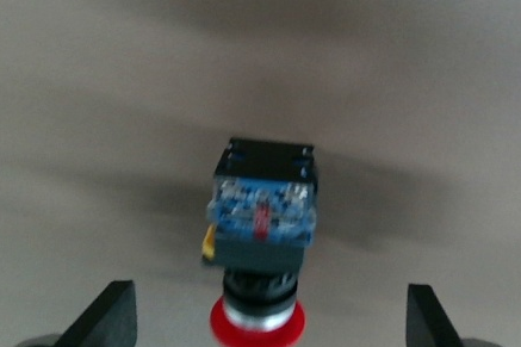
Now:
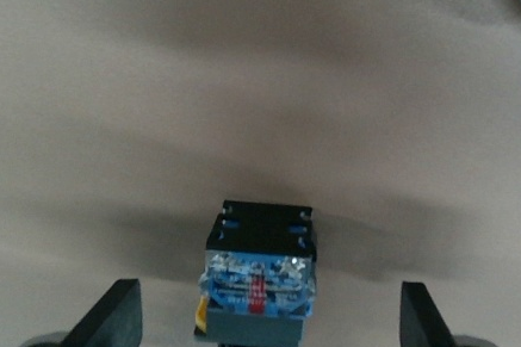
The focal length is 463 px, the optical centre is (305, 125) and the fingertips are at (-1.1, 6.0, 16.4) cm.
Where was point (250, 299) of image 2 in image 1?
[255, 226]
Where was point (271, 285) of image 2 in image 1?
[275, 212]
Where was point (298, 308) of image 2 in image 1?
[299, 235]
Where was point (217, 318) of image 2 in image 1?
[223, 245]
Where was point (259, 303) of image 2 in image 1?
[263, 230]
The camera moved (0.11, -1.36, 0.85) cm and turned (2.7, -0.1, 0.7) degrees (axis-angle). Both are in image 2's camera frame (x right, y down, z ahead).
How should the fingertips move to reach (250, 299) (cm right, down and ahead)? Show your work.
Same point in image 1: (255, 226)
Lens distortion: small
With the camera's turn undone = (255, 226) rotated by (-2.7, 0.1, -0.7) degrees = (257, 250)
Disparity in y = 250 − 299 = -49 px
Pixels from centre = 250 − 125 = 125 px
Depth = (focal length × move down − pixels from centre × move ahead) / disparity = (463 × (-1.36) − 125 × 0.85) / (-49) = (-629.68 − 106.25) / (-49) = -735.93 / (-49) = 15.0 cm
Right of the camera = (x − centre x) × depth / focal length = (250 − 305) × 15.0 / 463 = -1.8 cm
Down from the camera = (y − centre y) × depth / focal length = (299 − 125) × 15.0 / 463 = 5.6 cm
From the fingertips = (right, down, depth) − fingertips = (-1.8, 5.6, 15.0) − (-1.1, 6.0, 16.4) = (-0.7, -0.4, -1.4) cm
Is that point where the fingertips would close? yes
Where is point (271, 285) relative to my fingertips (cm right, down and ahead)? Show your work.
Same point in image 1: (275, 212)
Lens distortion: small
With the camera's turn undone = (275, 212) rotated by (-2.7, 0.1, -0.7) degrees = (277, 235)
Disparity in y = 235 − 285 = -50 px
Pixels from centre = 235 − 125 = 110 px
Depth = (focal length × move down − pixels from centre × move ahead) / disparity = (463 × (-1.36) − 110 × 0.85) / (-50) = (-629.68 − 93.5) / (-50) = -723.18 / (-50) = 14.5 cm
Right of the camera = (x − centre x) × depth / focal length = (271 − 305) × 14.5 / 463 = -1.1 cm
Down from the camera = (y − centre y) × depth / focal length = (285 − 125) × 14.5 / 463 = 5.0 cm
From the fingertips = (right, down, depth) − fingertips = (-1.1, 5.0, 14.5) − (-1.1, 6.0, 16.4) = (0.0, -1.0, -1.9) cm
Is that point where the fingertips would close? maybe
